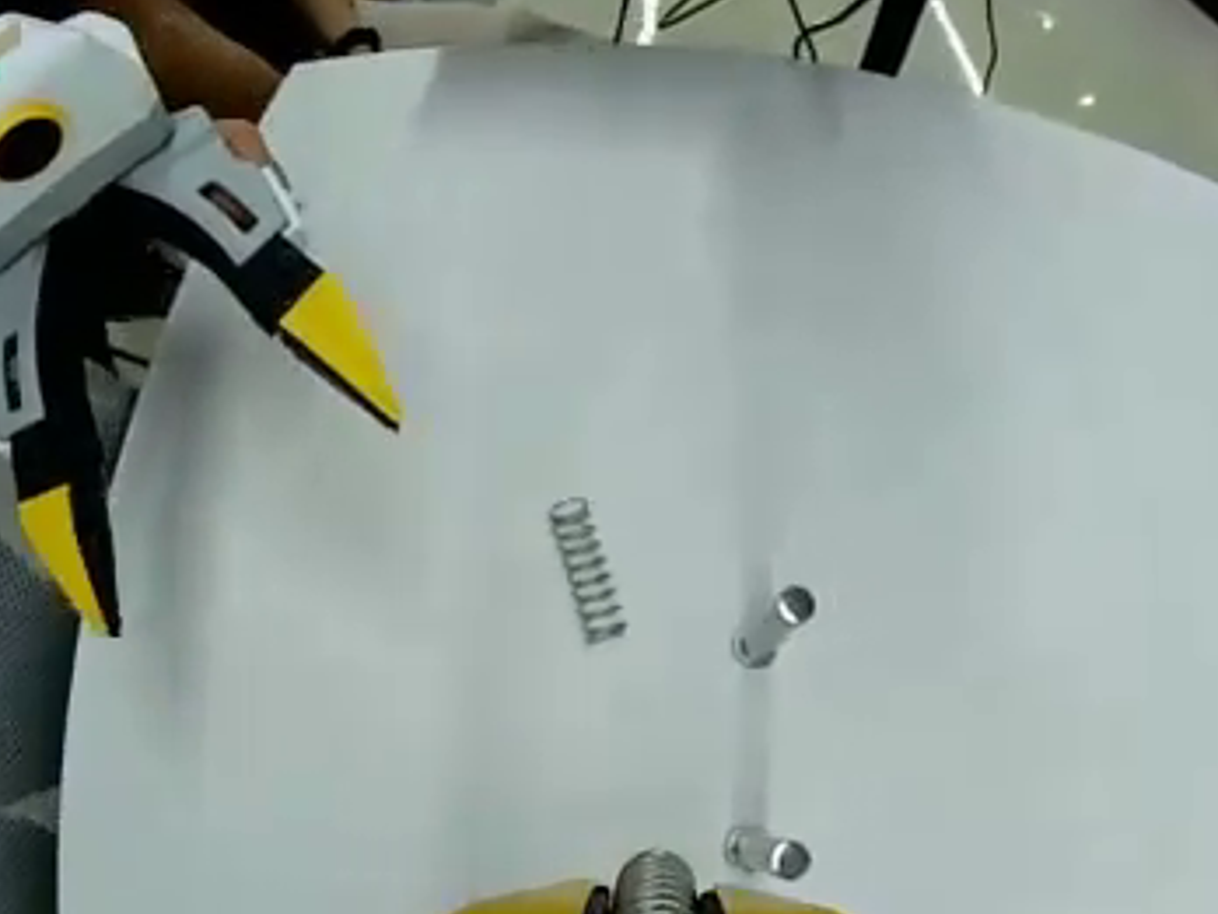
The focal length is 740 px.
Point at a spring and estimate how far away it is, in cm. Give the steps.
Pixel: (575, 534)
Edges: (564, 499), (608, 639)
Size in the image = sqrt((608 - 564)^2 + (639 - 499)^2) = 147 px
Actual size: about 5.5 cm
Distance = focal length * actual size / size in the image = 740 * 5.5 / 147 = 27.7 cm
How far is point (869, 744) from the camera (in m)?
0.257
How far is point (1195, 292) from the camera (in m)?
0.357
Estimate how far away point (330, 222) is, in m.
0.323
